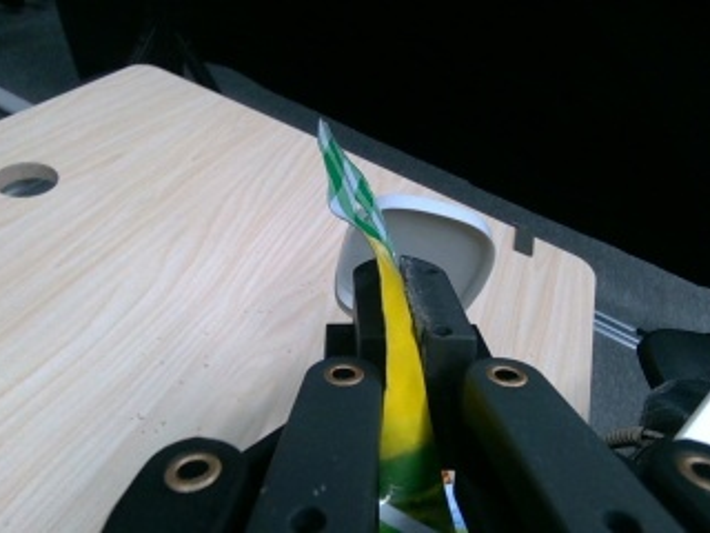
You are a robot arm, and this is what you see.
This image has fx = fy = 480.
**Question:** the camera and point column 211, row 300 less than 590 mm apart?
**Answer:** Yep

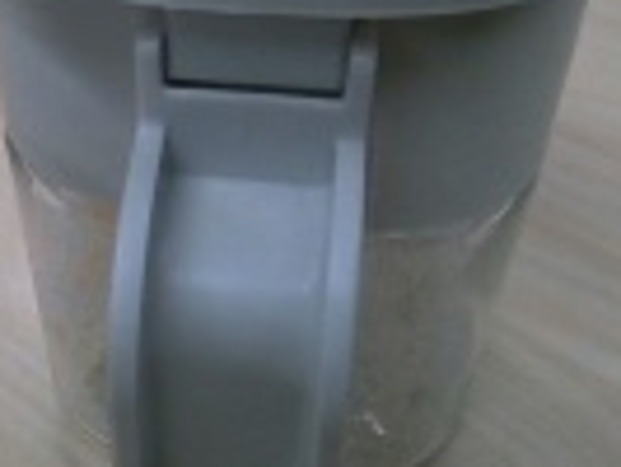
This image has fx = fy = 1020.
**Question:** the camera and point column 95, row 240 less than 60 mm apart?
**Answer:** Nope

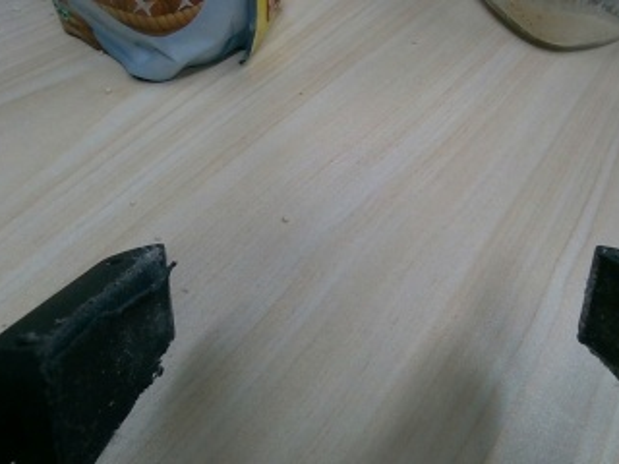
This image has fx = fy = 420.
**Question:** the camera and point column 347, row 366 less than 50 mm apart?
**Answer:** Nope

